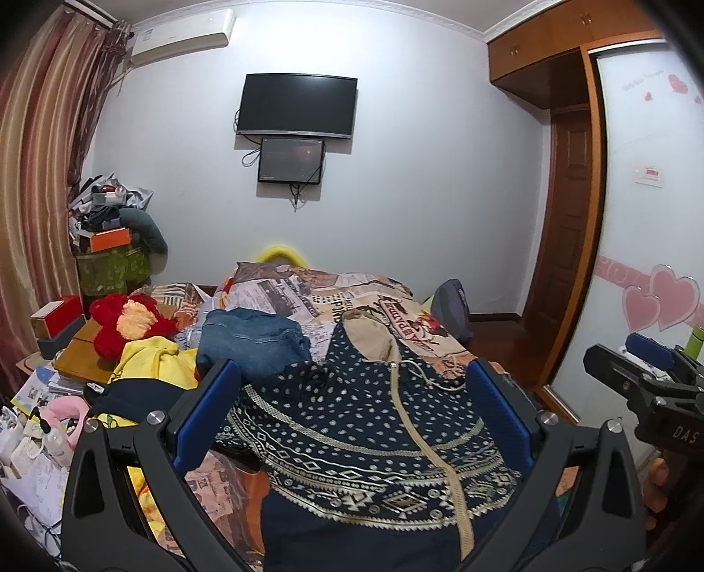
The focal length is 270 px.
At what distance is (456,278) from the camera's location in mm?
2015

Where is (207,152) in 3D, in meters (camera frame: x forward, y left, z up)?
(1.438, 0.960, 0.866)

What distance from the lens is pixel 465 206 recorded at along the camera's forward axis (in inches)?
72.08

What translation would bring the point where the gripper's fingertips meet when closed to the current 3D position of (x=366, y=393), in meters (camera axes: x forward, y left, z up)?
(0.374, -0.027, -0.182)

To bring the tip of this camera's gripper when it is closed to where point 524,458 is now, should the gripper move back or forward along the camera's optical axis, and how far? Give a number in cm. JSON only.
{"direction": "back", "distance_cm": 7.1}

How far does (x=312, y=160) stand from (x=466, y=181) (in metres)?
1.111

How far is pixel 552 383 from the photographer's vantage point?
3.681 ft

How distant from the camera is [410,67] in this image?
4.681 ft

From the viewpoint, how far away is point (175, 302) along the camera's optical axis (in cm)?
105.4

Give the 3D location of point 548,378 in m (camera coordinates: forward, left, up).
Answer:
(1.135, -1.071, -0.521)

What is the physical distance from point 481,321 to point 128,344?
2363mm

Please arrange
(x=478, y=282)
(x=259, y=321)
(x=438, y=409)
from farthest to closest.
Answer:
(x=478, y=282)
(x=259, y=321)
(x=438, y=409)

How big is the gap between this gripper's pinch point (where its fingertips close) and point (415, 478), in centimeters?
24.3

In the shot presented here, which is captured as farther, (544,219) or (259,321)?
(544,219)

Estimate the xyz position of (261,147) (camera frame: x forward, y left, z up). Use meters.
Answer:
(1.435, 0.558, 0.831)

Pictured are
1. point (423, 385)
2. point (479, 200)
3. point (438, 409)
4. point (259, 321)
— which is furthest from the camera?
point (479, 200)

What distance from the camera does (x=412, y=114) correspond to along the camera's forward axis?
5.102ft

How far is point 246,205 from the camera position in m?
1.606

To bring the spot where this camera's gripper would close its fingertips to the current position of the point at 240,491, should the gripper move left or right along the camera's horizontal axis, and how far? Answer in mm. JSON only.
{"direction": "left", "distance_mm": 173}

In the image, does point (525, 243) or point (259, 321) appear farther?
point (525, 243)

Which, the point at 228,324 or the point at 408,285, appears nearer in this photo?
the point at 228,324

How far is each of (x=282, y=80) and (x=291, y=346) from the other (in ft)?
5.319

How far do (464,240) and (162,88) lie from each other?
8.428 feet

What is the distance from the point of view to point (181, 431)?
0.208ft

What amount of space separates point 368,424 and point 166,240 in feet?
6.095

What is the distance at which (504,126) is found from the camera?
5.434 feet

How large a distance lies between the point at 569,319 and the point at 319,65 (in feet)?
6.932
